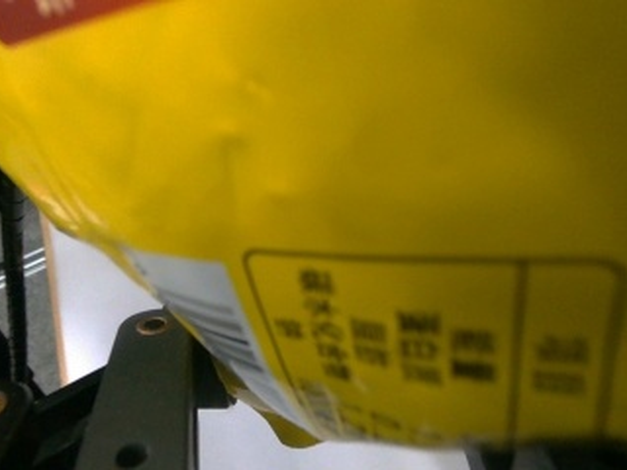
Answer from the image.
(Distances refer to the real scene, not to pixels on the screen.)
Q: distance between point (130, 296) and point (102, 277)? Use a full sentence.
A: The distance of point (130, 296) from point (102, 277) is about 0.9 in.
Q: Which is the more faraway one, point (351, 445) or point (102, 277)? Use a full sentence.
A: Of point (351, 445) and point (102, 277), the one with the larger depth is point (102, 277).
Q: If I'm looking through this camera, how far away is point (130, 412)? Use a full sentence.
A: The z-distance from the camera to point (130, 412) is 2.5 in.
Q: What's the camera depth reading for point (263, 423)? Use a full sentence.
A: The photo places point (263, 423) at a depth of 6.3 in.
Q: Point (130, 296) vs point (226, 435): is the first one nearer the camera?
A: No
